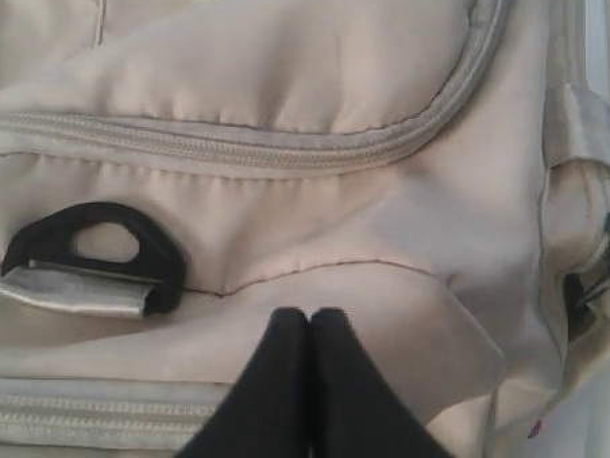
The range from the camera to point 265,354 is 9.8 cm.
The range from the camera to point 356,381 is 9.1 cm.
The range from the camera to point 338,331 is 10.6 cm.
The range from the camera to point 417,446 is 7.7 cm.
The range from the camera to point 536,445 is 32.7 cm.
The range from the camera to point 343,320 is 11.1 cm.
